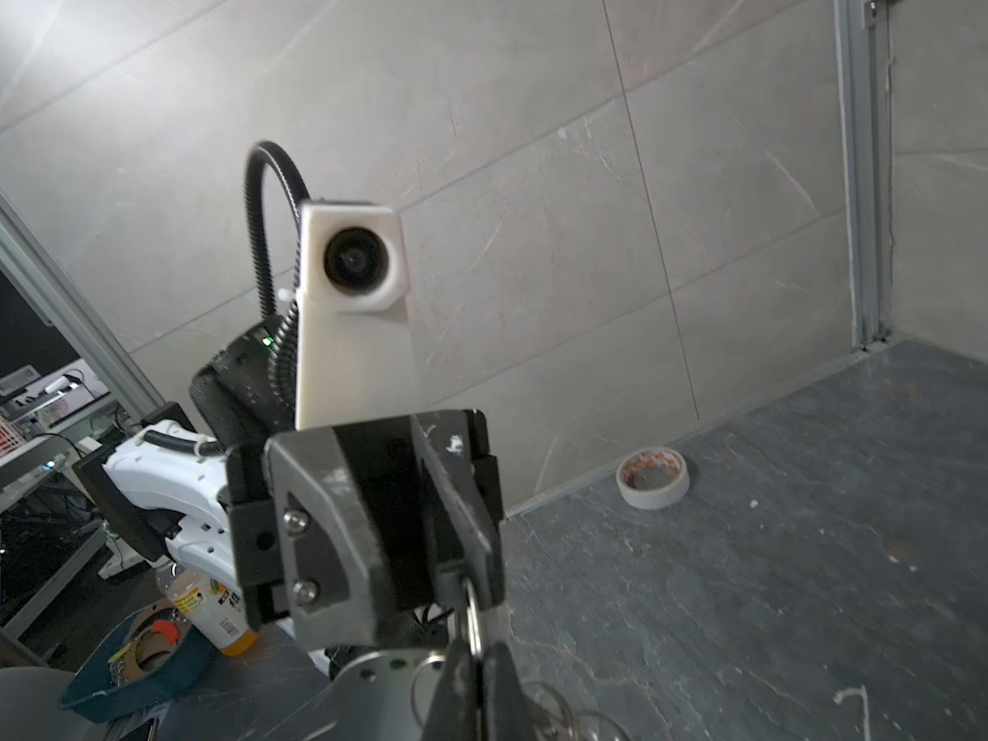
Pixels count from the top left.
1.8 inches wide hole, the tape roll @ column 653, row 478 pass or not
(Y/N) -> N
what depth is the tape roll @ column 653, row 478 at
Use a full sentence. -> The tape roll @ column 653, row 478 is at a depth of 62.6 centimetres.
